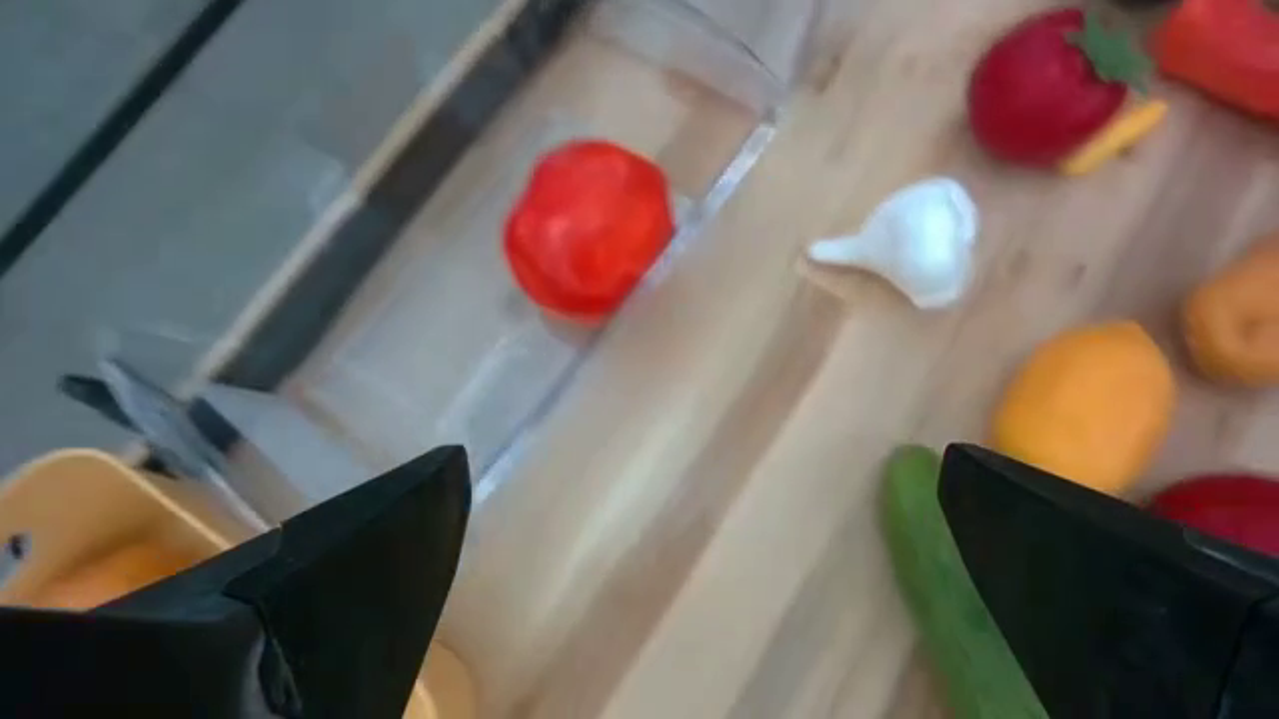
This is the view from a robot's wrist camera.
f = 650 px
1. If this image were projected onto a thin screen and watched from behind the screen, would the red pepper near <1220, 32> appear to the right or left of the red tomato near <588, 222>?
left
2. To move the red pepper near <1220, 32> onto the spot of the red tomato near <588, 222> by the shortest path, which way does it go in the image, left or right?
left
3. If the robot grabbed at the view's centre and missed the red fruit near <1224, 506>, which way should the next attempt move, right or left?
right
4. When the wrist drifts right in the image from above the red fruit near <1224, 506>, is it going away from or toward the white garlic?
away from
